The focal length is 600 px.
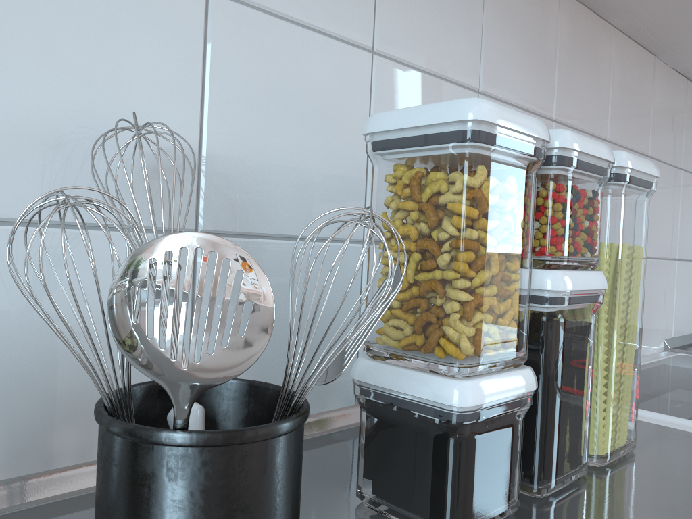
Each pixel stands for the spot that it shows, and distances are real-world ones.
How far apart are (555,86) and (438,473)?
2.18ft

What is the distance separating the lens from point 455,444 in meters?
0.35

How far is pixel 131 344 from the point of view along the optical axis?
0.69 feet

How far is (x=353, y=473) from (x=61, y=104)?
33 cm

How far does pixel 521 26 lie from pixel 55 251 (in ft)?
2.11

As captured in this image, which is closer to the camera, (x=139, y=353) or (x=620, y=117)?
(x=139, y=353)

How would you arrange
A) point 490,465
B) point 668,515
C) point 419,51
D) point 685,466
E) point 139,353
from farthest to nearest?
point 419,51
point 685,466
point 668,515
point 490,465
point 139,353

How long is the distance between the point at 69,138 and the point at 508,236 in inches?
11.4

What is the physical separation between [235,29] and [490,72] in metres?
0.37

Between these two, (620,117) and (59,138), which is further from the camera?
(620,117)

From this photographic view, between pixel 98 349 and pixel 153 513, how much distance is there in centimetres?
20

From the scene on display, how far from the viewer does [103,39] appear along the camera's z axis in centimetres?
40

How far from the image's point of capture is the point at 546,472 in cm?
42

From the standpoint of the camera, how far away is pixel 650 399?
75cm

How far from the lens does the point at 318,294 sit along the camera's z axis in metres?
0.55

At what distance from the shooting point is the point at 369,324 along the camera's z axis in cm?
26

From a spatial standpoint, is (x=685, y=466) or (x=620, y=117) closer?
(x=685, y=466)

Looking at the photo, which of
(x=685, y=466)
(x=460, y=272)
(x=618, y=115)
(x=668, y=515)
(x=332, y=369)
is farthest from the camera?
(x=618, y=115)

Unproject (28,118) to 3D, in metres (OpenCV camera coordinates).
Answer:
(-0.19, -0.08, 0.37)

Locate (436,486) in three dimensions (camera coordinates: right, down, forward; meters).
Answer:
(0.06, 0.14, 0.35)

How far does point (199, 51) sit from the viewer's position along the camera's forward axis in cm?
45

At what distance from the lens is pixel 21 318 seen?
0.38 m

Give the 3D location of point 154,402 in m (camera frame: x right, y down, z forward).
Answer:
(-0.09, 0.08, 0.31)
